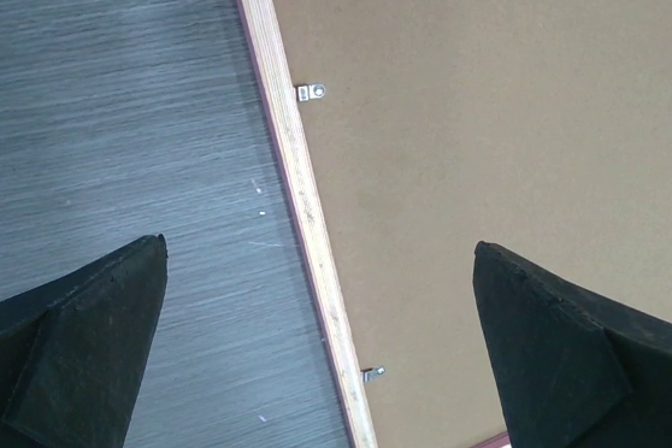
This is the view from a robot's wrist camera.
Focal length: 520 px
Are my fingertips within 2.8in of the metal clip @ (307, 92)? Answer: no
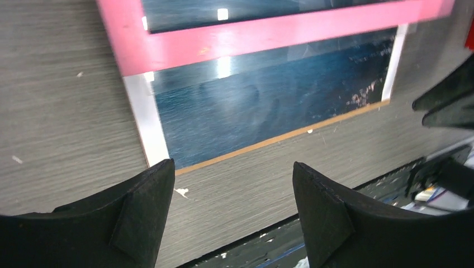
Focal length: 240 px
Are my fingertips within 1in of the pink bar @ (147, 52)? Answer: no
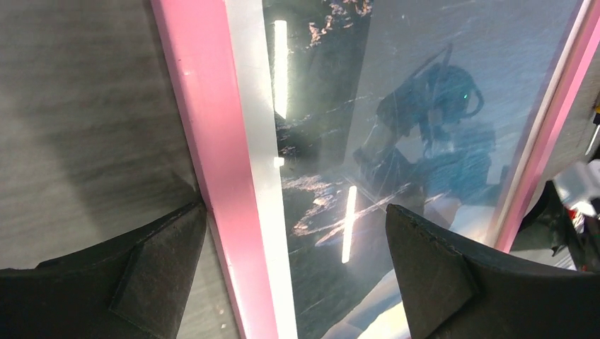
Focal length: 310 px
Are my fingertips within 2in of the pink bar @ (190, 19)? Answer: no
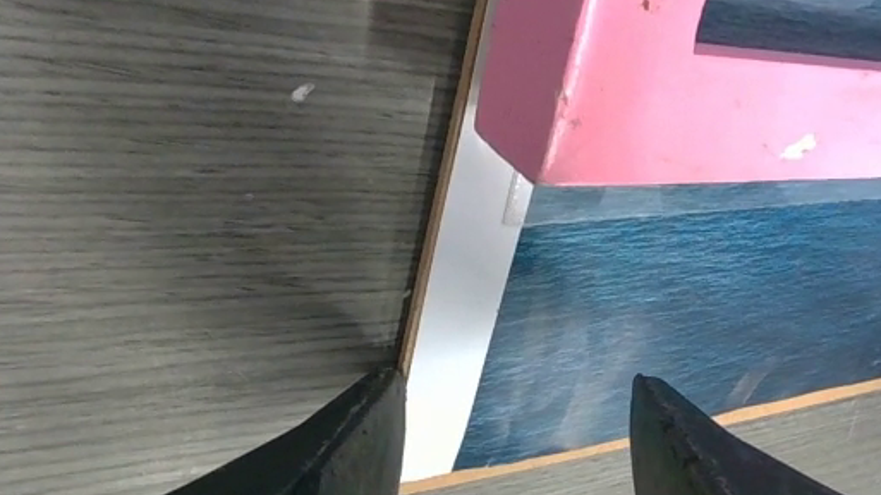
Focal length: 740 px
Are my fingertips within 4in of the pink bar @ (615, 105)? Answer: yes
